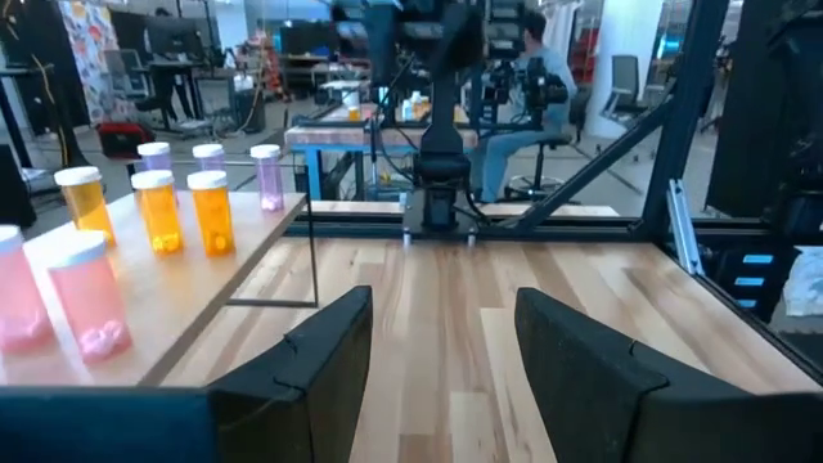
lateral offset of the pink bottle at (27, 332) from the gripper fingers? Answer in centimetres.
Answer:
Left by 21.9 cm
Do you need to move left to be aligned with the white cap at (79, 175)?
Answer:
Yes
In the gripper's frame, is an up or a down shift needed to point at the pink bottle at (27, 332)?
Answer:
Down
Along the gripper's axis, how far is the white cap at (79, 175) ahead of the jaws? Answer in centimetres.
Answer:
21.4 cm
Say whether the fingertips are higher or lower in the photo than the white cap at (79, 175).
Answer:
Lower
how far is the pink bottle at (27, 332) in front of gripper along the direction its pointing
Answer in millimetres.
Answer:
93 mm
